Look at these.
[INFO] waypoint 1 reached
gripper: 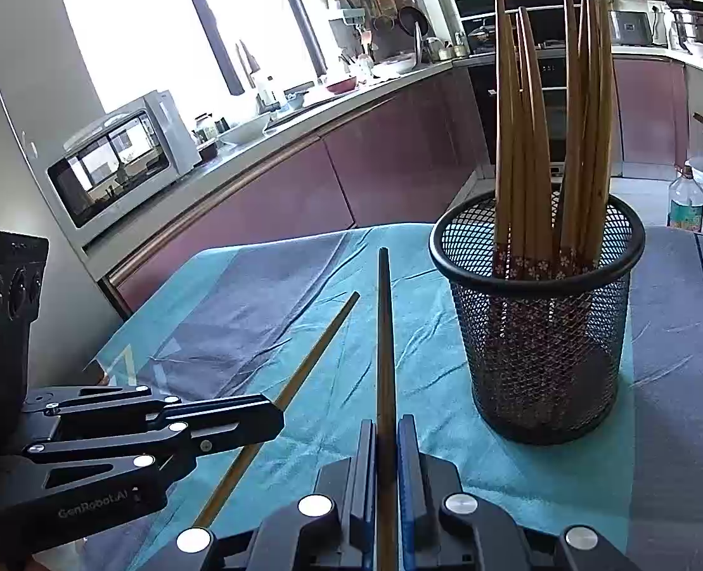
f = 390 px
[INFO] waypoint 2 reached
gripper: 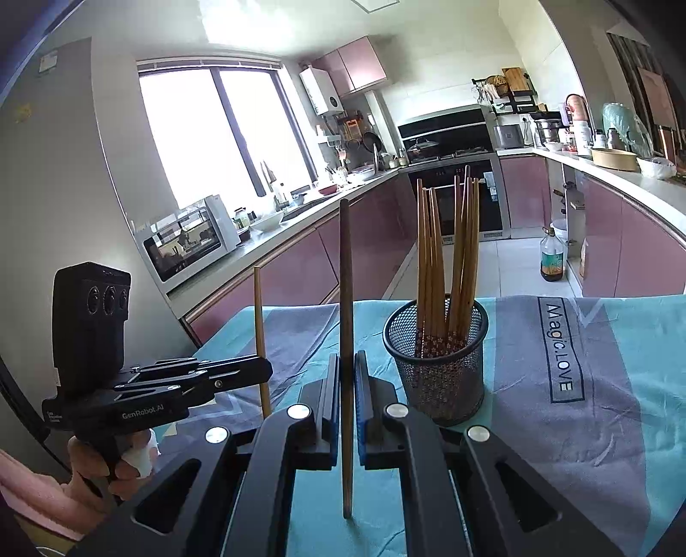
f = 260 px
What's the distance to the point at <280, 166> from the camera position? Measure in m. approx. 1.95 m
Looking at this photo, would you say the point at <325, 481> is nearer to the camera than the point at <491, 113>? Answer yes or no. yes
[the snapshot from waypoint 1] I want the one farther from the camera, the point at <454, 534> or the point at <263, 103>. the point at <263, 103>
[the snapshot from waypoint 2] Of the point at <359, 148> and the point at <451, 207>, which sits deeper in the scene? the point at <359, 148>
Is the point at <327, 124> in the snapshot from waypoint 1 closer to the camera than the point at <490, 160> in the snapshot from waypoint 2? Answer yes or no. yes
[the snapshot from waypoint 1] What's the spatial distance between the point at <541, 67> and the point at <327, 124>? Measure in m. approx. 1.43 m
